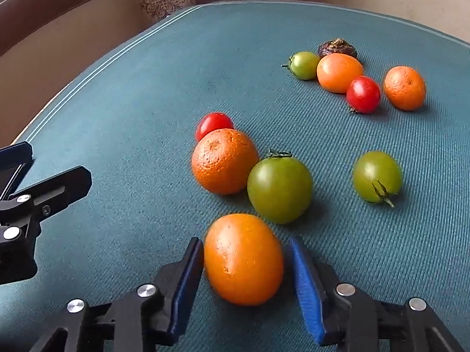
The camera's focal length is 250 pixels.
Question: If you crop this photo a little at a time from the bottom edge, which of the smooth orange fruit at pixel [243, 251] or the smaller green tomato at pixel [303, 64] gets cut off first?
1: the smaller green tomato
2: the smooth orange fruit
Answer: 2

Question: Moving at the same steady speed straight from the camera, which could the gripper reach last, the smaller green tomato at pixel [303, 64] or the smooth orange fruit at pixel [243, 251]?
1: the smaller green tomato
2: the smooth orange fruit
Answer: 1

